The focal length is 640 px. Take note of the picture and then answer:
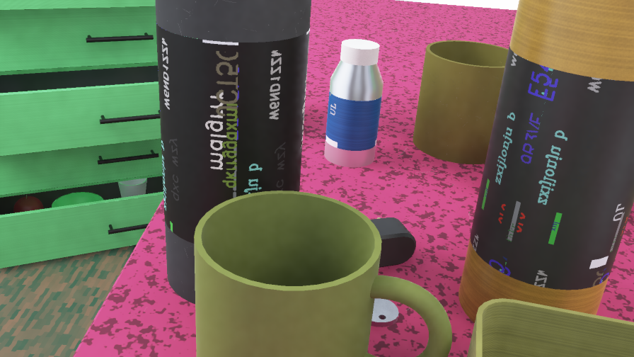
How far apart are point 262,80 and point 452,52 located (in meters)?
0.333

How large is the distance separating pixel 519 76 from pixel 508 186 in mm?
55

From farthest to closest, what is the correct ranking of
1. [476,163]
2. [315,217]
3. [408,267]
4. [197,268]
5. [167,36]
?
1. [476,163]
2. [408,267]
3. [315,217]
4. [167,36]
5. [197,268]

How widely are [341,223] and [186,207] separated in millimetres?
82

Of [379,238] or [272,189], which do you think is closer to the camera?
[379,238]

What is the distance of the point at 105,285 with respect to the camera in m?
1.532

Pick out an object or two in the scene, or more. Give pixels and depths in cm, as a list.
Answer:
- bottle (354, 105): 50.5 cm
- mug (458, 100): 52.8 cm

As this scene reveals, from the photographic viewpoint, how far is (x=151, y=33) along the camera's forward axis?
1540 mm

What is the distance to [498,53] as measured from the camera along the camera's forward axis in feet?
1.889

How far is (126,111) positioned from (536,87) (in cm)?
130.7

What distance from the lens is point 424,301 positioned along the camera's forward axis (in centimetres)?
26.6

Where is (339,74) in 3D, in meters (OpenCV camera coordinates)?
(0.018, -0.082, 0.504)

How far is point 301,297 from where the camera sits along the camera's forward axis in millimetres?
247

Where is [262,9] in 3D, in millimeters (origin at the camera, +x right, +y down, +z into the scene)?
(-24, -75, 283)

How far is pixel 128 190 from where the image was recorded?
1.783 meters

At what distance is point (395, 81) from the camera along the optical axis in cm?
74.8

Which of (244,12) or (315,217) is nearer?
(244,12)

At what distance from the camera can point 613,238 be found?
31.7 cm
